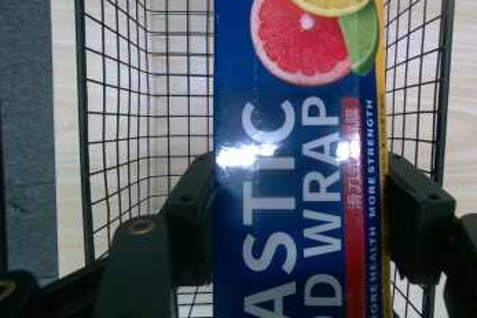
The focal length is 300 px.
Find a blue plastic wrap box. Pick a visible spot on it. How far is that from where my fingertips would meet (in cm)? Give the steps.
Where the fingertips would meet: pixel (293, 172), depth ≈ 11.4 cm
Blue plastic wrap box: pixel (296, 159), depth ≈ 7.9 cm
Forward = object depth − fingertip depth = 7.9 − 11.4 = -3.5 cm
Right of the fingertips ≈ -0.2 cm
Down from the fingertips ≈ -0.6 cm
Total distance = √(forward² + right² + down²) = √((-3.5)² + (-0.2)² + (-0.6)²) = 3.6 cm
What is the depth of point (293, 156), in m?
0.079
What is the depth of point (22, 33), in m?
0.791
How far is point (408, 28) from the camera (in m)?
0.194
